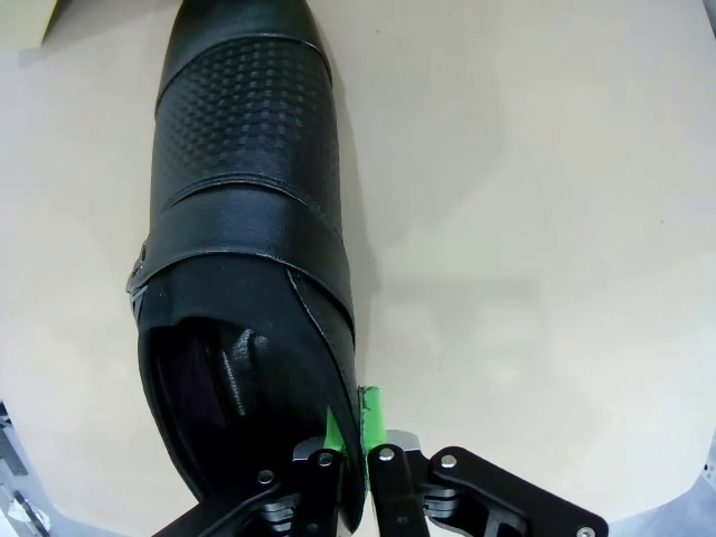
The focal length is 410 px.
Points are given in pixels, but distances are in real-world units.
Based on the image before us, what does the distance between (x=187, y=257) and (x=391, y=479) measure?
0.241ft

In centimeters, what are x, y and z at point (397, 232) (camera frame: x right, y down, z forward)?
(2.0, -2.3, 19.5)

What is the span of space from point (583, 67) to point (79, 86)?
293 millimetres

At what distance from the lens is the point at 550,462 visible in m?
0.21

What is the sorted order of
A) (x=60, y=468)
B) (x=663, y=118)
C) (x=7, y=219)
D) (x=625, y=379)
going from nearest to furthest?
(x=663, y=118) → (x=625, y=379) → (x=7, y=219) → (x=60, y=468)

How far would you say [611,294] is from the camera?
7.49 inches

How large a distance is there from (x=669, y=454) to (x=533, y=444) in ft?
0.40

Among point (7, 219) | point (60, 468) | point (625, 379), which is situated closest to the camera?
point (625, 379)

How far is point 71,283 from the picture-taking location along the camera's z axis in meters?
0.22

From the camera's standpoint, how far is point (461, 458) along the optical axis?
0.311 feet

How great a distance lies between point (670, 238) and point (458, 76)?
0.486ft

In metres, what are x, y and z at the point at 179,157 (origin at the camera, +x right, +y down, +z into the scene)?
(-0.058, -0.040, 0.121)

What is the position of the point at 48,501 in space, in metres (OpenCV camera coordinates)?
(-0.314, 0.227, 0.282)

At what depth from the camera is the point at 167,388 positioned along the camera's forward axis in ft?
0.38

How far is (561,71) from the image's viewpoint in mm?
169

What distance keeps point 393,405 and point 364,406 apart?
0.10 meters

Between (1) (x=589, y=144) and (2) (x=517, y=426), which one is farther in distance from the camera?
(2) (x=517, y=426)

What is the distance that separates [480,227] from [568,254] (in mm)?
50

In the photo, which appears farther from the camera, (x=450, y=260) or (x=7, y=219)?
(x=7, y=219)

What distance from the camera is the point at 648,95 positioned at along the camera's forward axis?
0.17m

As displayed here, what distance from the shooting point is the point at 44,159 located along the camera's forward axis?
20.7 centimetres

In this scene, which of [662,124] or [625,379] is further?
[625,379]

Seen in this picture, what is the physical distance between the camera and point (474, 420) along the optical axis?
0.21 meters
